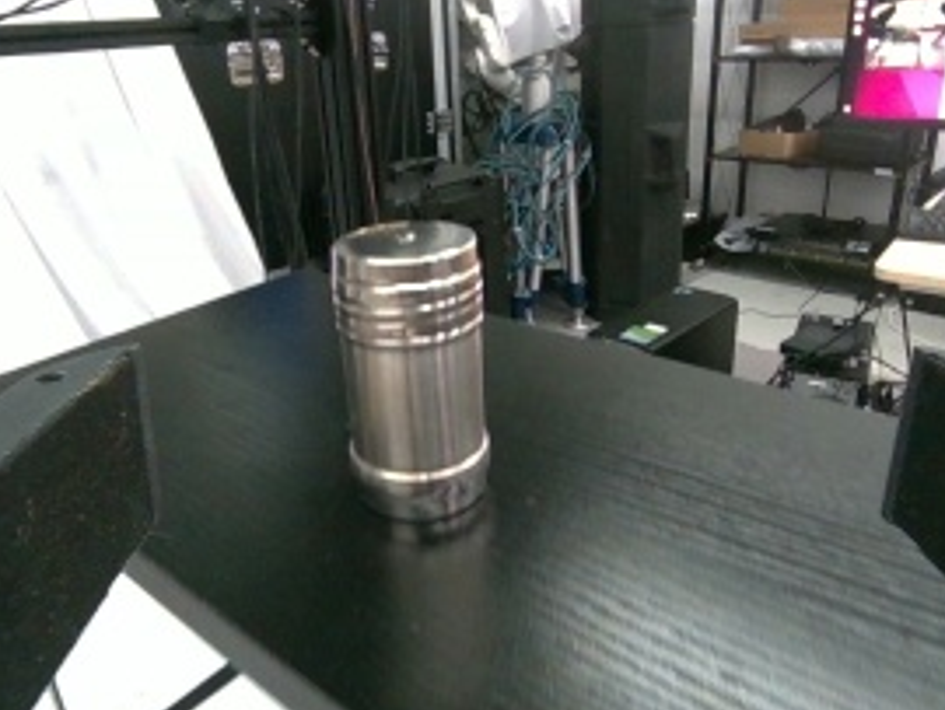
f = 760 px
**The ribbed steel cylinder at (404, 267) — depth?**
19.3 centimeters

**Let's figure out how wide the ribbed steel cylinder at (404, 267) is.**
3.8 centimeters

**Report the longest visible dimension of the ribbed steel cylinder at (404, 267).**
8.5 centimeters

